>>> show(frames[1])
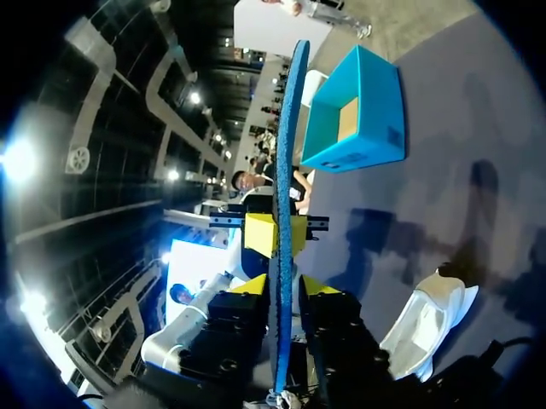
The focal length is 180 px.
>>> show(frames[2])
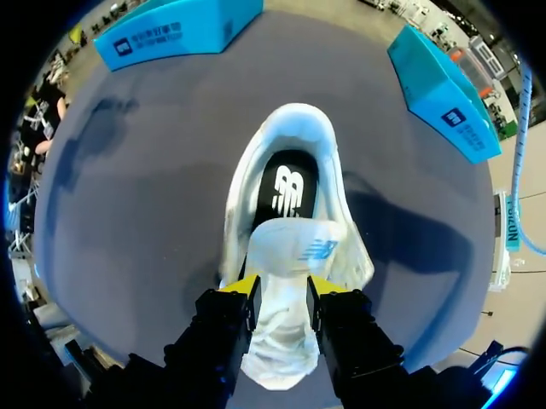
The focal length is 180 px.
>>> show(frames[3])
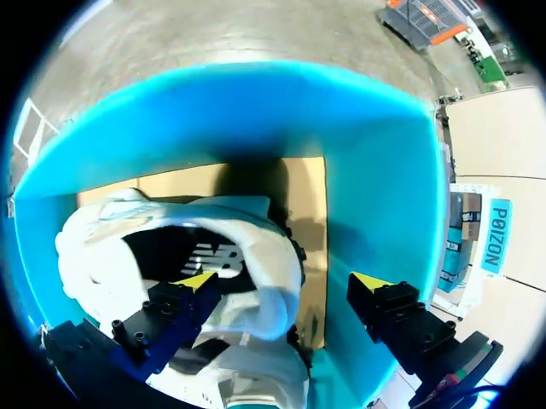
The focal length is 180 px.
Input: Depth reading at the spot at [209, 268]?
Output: 0.14 m
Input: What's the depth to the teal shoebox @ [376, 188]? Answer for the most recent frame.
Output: 0.11 m
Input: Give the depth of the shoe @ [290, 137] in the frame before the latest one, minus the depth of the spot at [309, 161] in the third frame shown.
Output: -0.06 m
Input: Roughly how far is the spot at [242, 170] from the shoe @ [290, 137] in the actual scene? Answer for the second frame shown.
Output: 0.04 m
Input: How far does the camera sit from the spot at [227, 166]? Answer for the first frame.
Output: 7.69 m
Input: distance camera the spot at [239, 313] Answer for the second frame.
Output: 0.07 m
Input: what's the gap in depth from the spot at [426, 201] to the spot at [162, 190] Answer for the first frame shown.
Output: 5.64 m
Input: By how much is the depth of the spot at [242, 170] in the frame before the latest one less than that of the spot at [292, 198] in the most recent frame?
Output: 0.06 m
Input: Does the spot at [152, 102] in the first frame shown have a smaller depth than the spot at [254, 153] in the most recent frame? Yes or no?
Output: No
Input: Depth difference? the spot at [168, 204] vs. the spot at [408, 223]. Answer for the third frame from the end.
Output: 6.07 m
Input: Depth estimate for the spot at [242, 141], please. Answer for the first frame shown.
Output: 7.06 m
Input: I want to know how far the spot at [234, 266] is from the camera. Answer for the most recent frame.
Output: 0.14 m
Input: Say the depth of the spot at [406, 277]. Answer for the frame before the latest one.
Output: 0.23 m
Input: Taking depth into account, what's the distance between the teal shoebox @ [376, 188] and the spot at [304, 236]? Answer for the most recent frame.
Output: 0.10 m
